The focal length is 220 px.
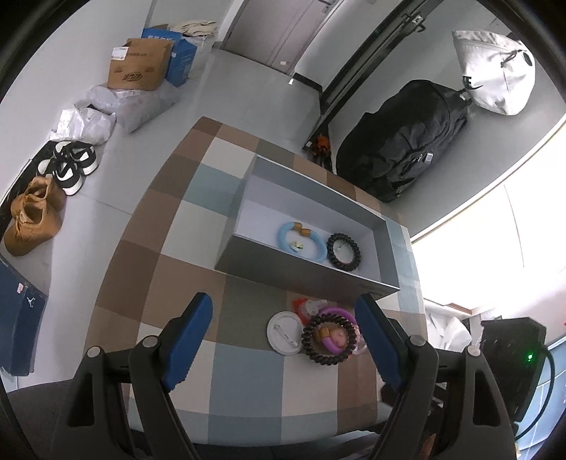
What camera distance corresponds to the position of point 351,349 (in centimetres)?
17.5

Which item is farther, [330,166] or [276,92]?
[276,92]

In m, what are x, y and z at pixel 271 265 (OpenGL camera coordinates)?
(-0.009, -0.018, -0.168)

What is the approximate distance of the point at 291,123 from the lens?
1250mm

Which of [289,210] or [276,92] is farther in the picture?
[276,92]

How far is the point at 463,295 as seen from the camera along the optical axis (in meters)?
0.844

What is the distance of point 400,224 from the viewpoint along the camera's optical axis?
39.6cm

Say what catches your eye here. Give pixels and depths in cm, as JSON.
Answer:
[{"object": "checked table", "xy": [148, 248], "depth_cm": 16.2}]

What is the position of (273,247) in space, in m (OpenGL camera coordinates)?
(-0.006, -0.004, -0.148)

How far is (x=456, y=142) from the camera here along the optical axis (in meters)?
0.390

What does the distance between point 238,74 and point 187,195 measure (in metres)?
1.731

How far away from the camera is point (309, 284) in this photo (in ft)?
0.637

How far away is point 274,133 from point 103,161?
87.4 cm

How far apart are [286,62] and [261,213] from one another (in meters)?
2.340

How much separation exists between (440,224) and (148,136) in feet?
3.442

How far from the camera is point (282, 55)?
1630 mm

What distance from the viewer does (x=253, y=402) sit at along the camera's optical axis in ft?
0.462
